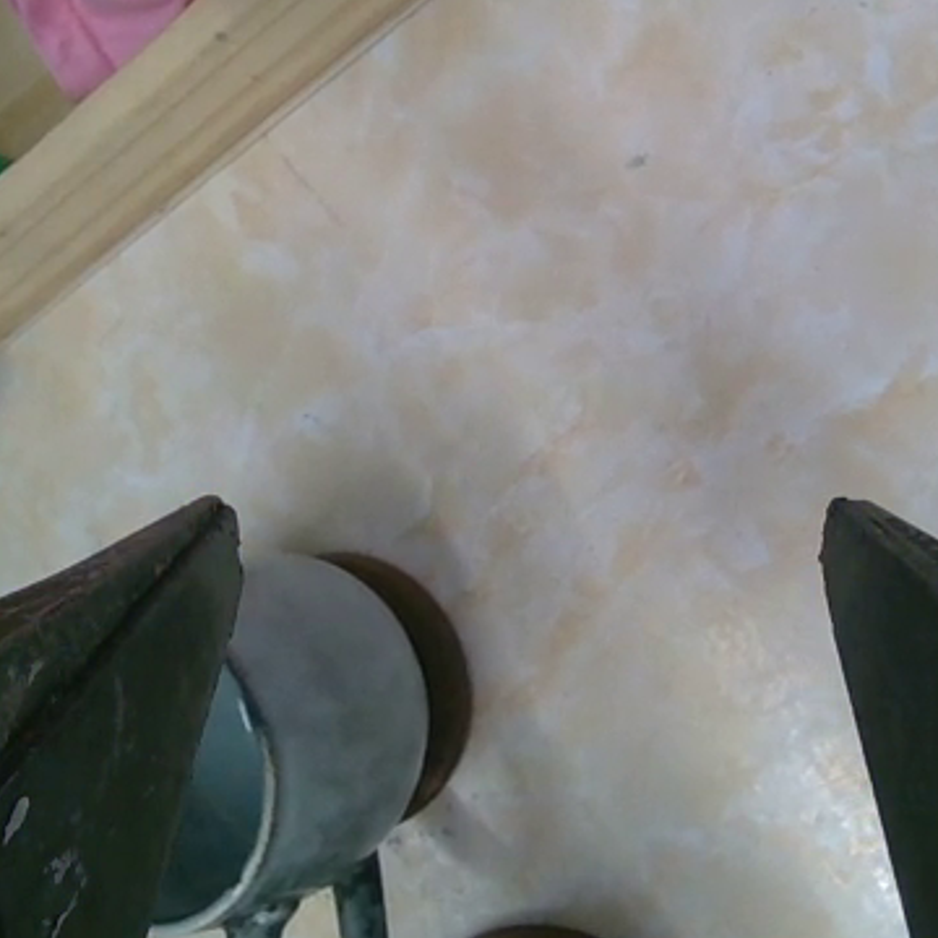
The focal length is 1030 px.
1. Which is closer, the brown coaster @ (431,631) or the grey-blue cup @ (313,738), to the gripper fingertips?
The grey-blue cup
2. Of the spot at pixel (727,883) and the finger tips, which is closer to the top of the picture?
The finger tips
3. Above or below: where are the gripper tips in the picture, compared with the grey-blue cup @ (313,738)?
Above
